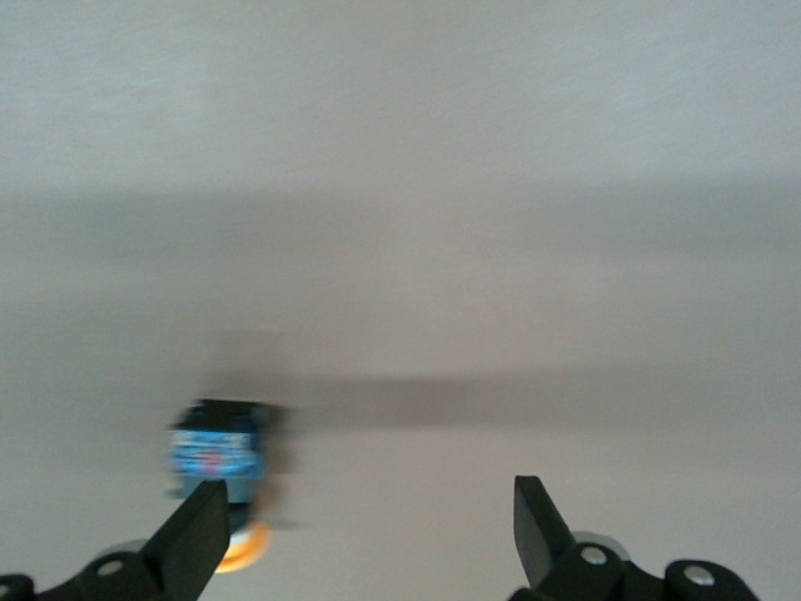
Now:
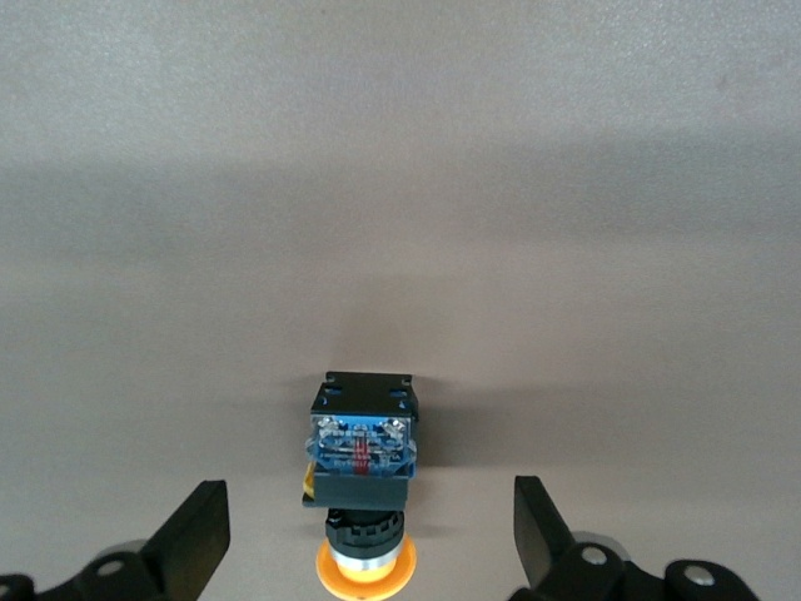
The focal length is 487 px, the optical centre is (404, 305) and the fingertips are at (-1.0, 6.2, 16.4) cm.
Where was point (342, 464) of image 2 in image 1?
[196, 466]
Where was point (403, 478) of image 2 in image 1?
[245, 478]
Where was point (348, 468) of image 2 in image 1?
[200, 470]
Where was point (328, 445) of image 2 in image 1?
[184, 452]
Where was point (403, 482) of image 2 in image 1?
[242, 480]
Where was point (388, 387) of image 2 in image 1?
[237, 411]
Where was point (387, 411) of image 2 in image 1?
[233, 429]
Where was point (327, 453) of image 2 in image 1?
[183, 459]
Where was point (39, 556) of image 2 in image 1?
out of view
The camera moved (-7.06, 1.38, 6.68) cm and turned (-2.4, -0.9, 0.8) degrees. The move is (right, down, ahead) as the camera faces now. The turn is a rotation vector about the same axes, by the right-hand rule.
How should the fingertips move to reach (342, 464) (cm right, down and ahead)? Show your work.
Same point in image 1: (196, 466)
Lens distortion: small
Without the rotation = (196, 466) rotated by (2.4, 0.9, -0.8) degrees = (210, 445)
Parallax in x = 210 - 342 = -132 px
Pixels from centre = 210 - 404 = -194 px
Depth = (focal length · move right - pixels from centre · move ahead) / parallax = (487 · (-7.06) - (-194) · 6.68) / (-132) = (-3438.22 - (-1295.92)) / (-132) = -2142.3 / (-132) = 16.2 cm
Right of the camera = (x - centre x) · depth / focal length = (342 - 404) · 16.2 / 487 = -2.1 cm
Down from the camera = (y - centre y) · depth / focal length = (464 - 305) · 16.2 / 487 = 5.3 cm
Offset = (right, down, depth) - fingertips = (-2.1, 5.3, 16.2) - (-1.0, 6.2, 16.4) = (-1.1, -0.9, -0.2) cm
Is that point where the fingertips would close? yes
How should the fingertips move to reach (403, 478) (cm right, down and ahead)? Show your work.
Same point in image 1: (245, 478)
Lens distortion: small
Without the rotation = (245, 478) rotated by (2.4, 0.9, -0.8) degrees = (258, 457)
Parallax in x = 258 - 403 = -145 px
Pixels from centre = 258 - 404 = -146 px
Depth = (focal length · move right - pixels from centre · move ahead) / parallax = (487 · (-7.06) - (-146) · 6.68) / (-145) = (-3438.22 - (-975.28)) / (-145) = -2462.94 / (-145) = 17.0 cm
Right of the camera = (x - centre x) · depth / focal length = (403 - 404) · 17.0 / 487 = 0.0 cm
Down from the camera = (y - centre y) · depth / focal length = (478 - 305) · 17.0 / 487 = 6.0 cm
Offset = (right, down, depth) - fingertips = (0.0, 6.0, 17.0) - (-1.0, 6.2, 16.4) = (1.0, -0.2, 0.6) cm
Is that point where the fingertips would close? maybe
